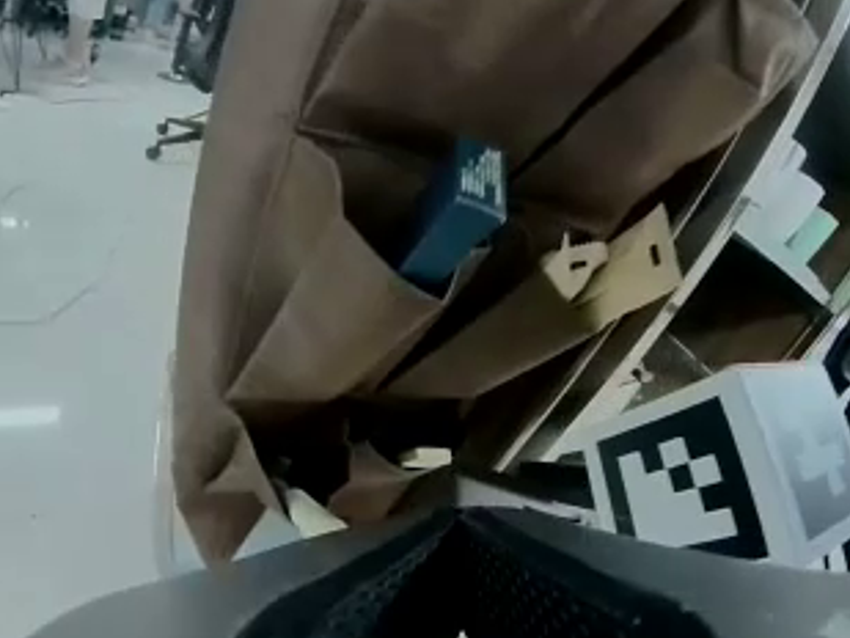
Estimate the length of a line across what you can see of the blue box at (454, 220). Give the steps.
Physical span ≈ 5.6 cm
Edge pixels: (421, 286), (492, 149)
Apparent span = √((492 − 421)² + (286 − 149)²) = 154 px
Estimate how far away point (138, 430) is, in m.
0.60
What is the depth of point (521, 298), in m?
0.23
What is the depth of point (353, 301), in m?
0.17
